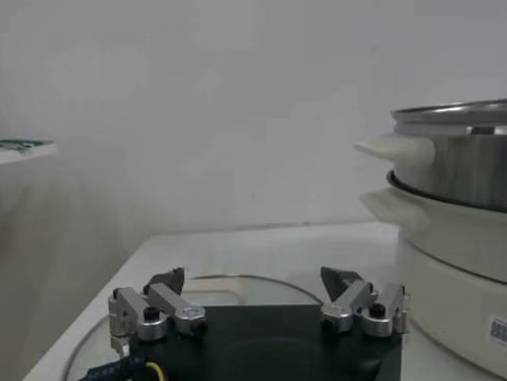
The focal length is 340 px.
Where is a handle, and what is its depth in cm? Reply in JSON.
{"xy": [406, 150], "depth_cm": 28.5}
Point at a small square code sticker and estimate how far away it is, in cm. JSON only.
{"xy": [503, 328], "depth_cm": 25.0}
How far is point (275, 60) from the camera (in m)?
0.62
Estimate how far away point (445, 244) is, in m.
0.28
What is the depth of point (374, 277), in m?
0.46
